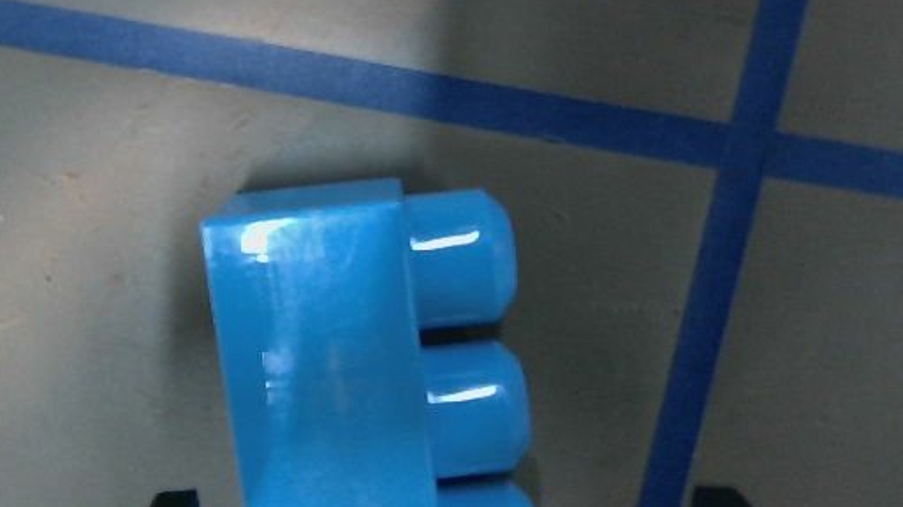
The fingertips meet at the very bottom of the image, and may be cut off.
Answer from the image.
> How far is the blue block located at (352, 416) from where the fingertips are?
0.027 metres
